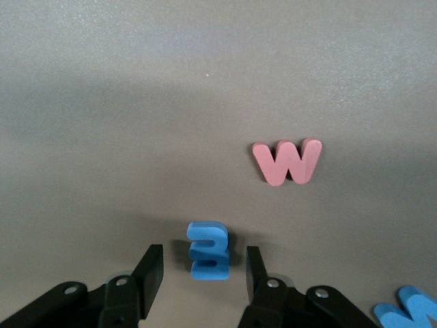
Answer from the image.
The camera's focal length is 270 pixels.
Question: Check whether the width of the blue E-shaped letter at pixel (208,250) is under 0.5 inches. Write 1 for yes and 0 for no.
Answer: 0

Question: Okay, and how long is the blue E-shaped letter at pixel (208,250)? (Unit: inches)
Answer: Approx. 1.4 inches

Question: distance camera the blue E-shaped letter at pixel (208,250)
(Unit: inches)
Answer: Approx. 6.1 inches

